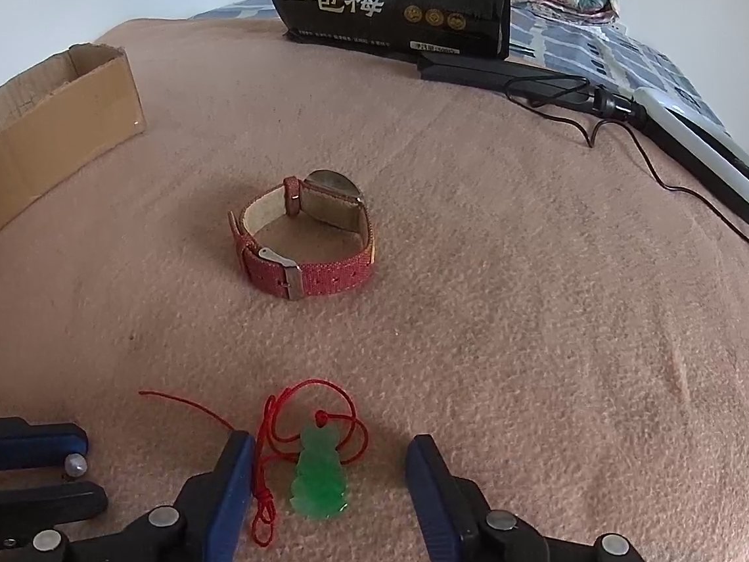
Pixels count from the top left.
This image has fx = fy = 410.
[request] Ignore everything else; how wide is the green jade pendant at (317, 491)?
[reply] About 1.4 centimetres.
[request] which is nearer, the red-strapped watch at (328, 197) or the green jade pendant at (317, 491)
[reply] I'd say the green jade pendant.
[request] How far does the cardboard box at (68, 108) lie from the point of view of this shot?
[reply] That's 18.6 centimetres.
